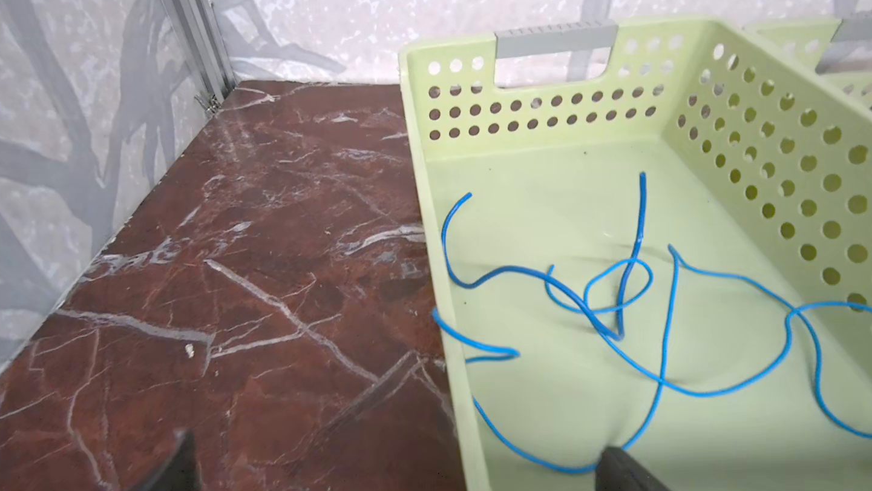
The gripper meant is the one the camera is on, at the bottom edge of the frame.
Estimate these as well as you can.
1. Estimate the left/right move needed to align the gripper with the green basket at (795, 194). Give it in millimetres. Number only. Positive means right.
208
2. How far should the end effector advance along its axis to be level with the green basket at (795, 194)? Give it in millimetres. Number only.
137
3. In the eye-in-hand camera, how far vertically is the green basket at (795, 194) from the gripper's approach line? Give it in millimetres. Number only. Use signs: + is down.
-12
